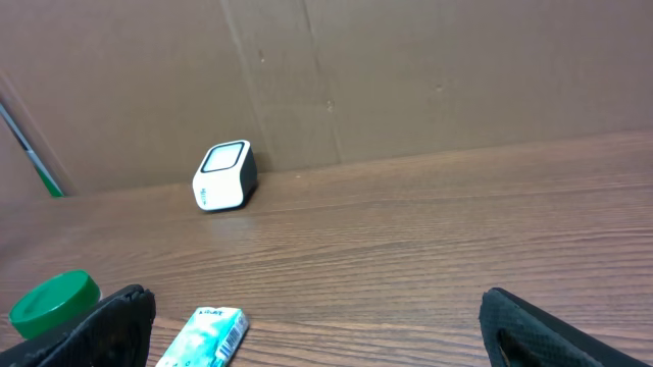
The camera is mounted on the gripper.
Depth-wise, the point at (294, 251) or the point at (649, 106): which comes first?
Pretty sure it's the point at (294, 251).
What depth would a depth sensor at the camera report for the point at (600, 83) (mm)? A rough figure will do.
Around 506 mm.
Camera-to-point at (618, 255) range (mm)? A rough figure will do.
Looks like 314 mm.
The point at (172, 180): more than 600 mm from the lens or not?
Yes.
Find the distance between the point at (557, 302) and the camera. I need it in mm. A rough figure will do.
It's roughly 284 mm from the lens.
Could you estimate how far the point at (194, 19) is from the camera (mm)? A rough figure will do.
599 mm.
